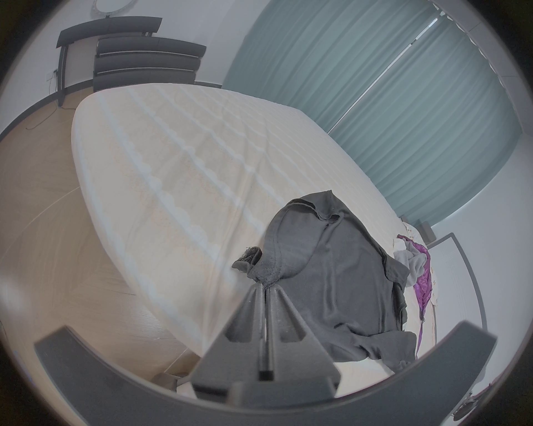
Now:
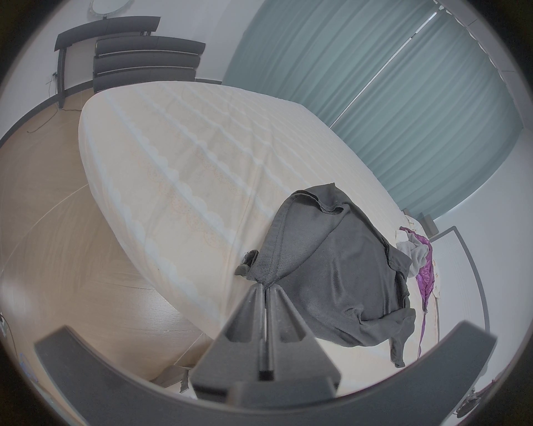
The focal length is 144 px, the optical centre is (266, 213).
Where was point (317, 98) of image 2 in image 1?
[316, 103]
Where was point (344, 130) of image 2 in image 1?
[342, 136]
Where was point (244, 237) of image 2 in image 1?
[229, 253]
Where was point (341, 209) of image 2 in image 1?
[338, 216]
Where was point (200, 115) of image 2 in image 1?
[192, 119]
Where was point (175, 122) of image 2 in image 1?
[164, 126]
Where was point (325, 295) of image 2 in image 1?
[316, 314]
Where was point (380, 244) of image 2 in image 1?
[377, 254]
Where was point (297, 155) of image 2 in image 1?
[292, 162]
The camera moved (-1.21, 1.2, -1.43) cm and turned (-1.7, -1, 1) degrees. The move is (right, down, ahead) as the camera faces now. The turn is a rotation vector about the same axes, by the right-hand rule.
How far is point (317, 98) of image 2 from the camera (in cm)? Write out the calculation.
Match in image 1: (316, 103)
Lens distortion: too large to triangulate
Estimated depth ≈ 122.5 cm
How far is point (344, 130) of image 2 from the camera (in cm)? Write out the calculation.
Match in image 1: (342, 136)
Lens distortion: too large to triangulate
Estimated depth ≈ 127.6 cm
